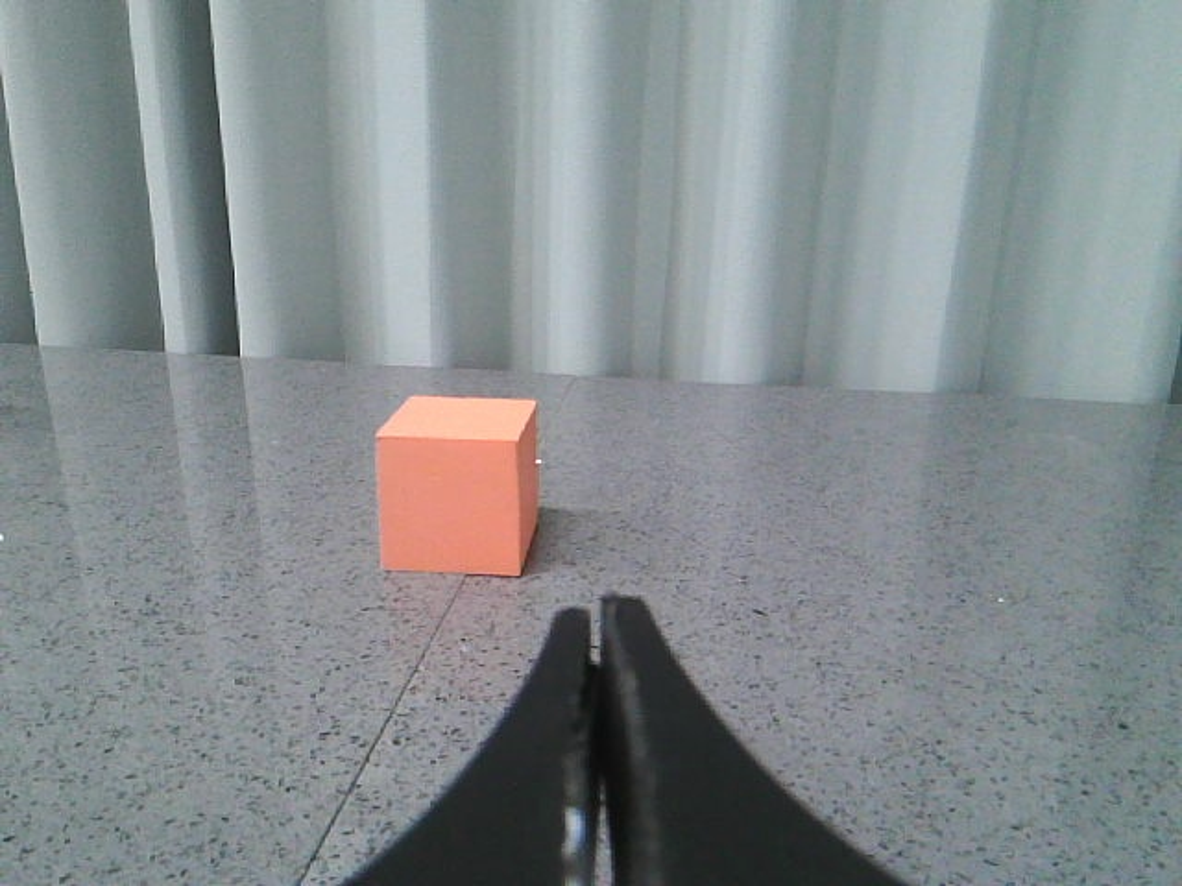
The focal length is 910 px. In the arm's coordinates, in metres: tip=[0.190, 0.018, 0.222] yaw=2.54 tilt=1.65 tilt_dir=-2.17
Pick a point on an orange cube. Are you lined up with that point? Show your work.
Orange cube: pixel (457, 456)
Where the gripper would land if lowered straight down: below the picture
Error right in the picture ≈ -0.059 m
Error up in the picture ≈ 0.255 m
Picture right, in the arm's axes = (cos(yaw), sin(yaw)) = (cos(2.54), sin(2.54)) = (-0.824, 0.566)
Picture up, in the arm's axes = (-sin(yaw), cos(yaw)) = (-0.566, -0.824)
Move = error right × picture right + error up × picture up = -0.059 × (-0.824, 0.566) + 0.255 × (-0.566, -0.824) = (-0.096, -0.244) m
Target = tip + move = (0.190, 0.018) + (-0.096, -0.244) = (0.094, -0.226) m
Distance to move = √((-0.096)² + (-0.244)²) = 0.262 m
Lined up (within 0.02 m)? 0.262 ≥ 0.02, so no
